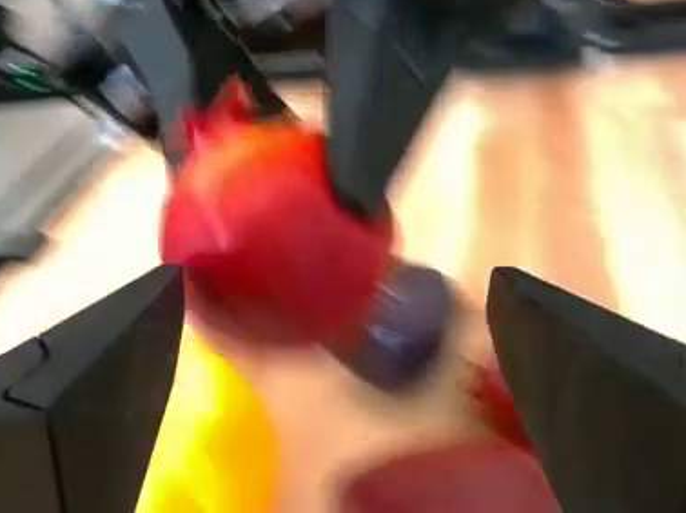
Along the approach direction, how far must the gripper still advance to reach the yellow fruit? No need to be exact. In the gripper's forward direction, the gap from the tips to the yellow fruit measures 2 inches.
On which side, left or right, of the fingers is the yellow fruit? In the photo, the yellow fruit is found to the left of the gripper.
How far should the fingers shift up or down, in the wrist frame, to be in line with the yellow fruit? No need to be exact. Relative to where the jaws point in the wrist view, the yellow fruit is 4 inches down.
